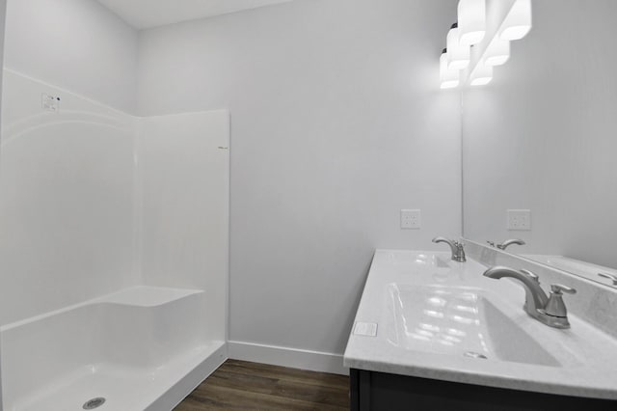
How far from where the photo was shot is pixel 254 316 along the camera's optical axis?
207cm

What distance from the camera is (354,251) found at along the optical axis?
1904 mm

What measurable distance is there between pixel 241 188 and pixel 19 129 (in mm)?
1252

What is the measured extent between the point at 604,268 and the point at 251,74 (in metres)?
2.16

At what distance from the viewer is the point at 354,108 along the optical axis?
1.93 m

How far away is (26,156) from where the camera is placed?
1591 mm

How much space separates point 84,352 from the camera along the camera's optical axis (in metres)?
1.78

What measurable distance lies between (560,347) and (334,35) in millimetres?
2047

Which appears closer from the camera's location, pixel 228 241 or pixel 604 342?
pixel 604 342

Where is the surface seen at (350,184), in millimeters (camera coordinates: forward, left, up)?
(1926, -283, 140)

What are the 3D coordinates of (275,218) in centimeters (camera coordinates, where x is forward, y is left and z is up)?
(206, 24, -9)

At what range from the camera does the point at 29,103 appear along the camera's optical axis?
1597mm

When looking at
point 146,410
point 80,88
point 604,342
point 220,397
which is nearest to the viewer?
point 604,342

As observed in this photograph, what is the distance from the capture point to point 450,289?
1046 mm

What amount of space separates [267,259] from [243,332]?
57 cm

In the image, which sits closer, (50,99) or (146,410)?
(146,410)

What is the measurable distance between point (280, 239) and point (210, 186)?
2.21 feet

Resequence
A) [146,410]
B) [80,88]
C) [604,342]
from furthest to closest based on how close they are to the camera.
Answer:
1. [80,88]
2. [146,410]
3. [604,342]

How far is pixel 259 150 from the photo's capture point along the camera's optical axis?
82.6 inches

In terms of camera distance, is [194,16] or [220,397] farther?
[194,16]

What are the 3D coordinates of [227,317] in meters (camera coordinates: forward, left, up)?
(2.10, 0.60, -0.83)

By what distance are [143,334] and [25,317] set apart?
596 mm

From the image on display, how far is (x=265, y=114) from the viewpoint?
2094 mm
